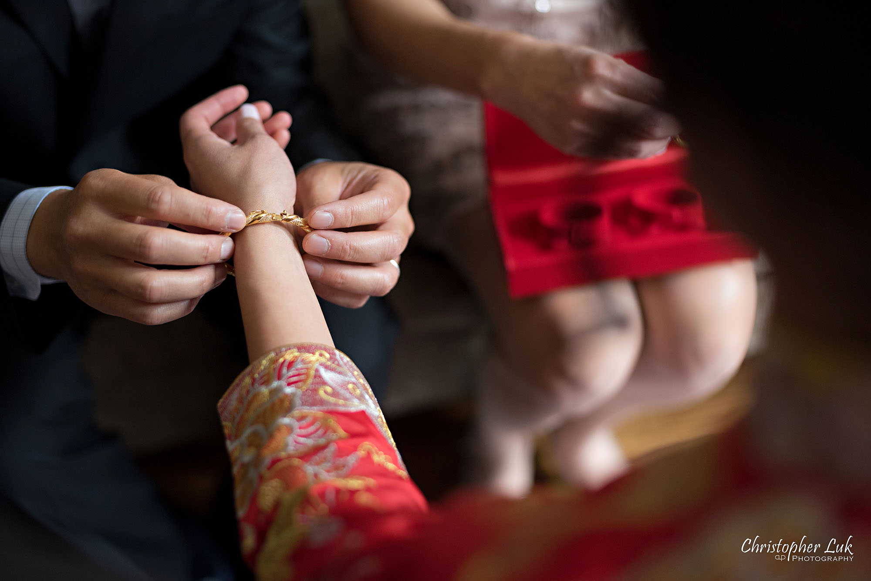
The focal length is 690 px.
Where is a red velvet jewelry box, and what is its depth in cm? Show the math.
Pixel: (594, 212)
Edge pixels: (489, 189), (756, 251)
Span in pixels = √((756 − 489)² + (251 − 189)²) = 274 px
Actual span ≈ 25.0 cm
Depth = focal length × actual span ÷ span in pixels = 690 × 25.0 ÷ 274 = 63.0 cm
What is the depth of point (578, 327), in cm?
66.1
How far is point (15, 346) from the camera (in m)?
0.56
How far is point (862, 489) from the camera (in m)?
0.29
